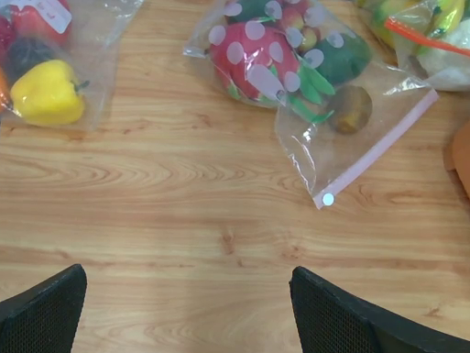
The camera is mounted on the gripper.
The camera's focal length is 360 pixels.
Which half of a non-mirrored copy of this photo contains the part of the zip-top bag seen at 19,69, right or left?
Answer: left
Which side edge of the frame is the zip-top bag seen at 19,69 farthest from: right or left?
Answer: right
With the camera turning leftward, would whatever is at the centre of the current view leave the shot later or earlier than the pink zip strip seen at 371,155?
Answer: later
